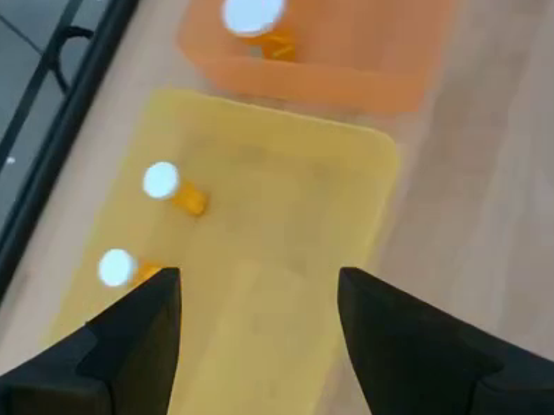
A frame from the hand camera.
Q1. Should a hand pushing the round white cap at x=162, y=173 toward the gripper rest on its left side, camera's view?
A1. yes

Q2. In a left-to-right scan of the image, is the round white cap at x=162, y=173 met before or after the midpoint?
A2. before

